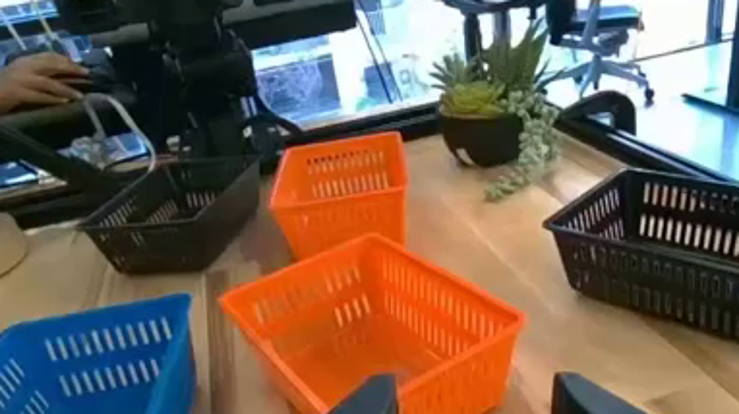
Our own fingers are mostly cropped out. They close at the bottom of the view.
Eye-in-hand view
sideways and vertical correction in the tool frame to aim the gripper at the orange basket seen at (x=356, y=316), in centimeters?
5.3 centimeters left, 11.1 centimeters down.
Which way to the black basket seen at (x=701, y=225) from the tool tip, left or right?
Right.
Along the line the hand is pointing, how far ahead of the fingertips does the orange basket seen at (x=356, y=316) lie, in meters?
0.302 meters.
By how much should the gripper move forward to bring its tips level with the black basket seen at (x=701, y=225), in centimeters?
33.9 centimeters.
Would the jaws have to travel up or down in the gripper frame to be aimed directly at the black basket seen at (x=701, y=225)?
Down.
